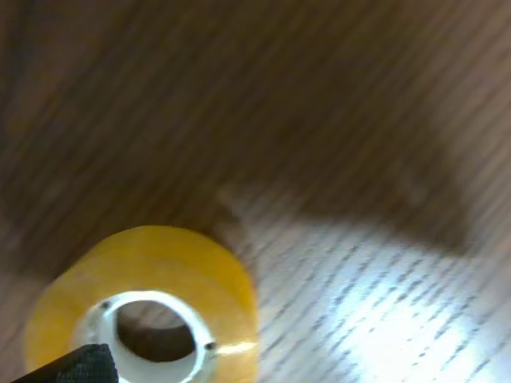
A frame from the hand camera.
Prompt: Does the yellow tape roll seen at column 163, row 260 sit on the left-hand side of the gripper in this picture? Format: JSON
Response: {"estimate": true}

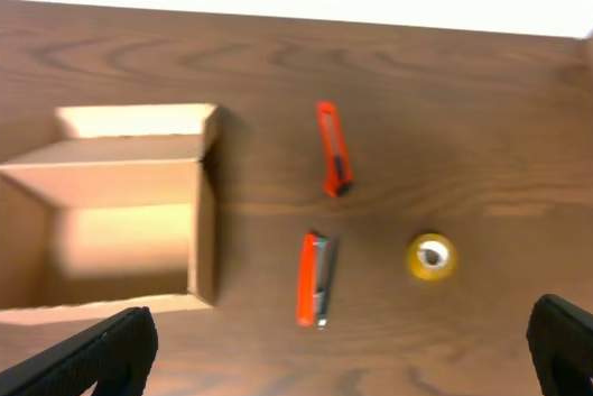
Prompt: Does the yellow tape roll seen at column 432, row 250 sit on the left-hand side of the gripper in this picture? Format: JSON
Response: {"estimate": false}

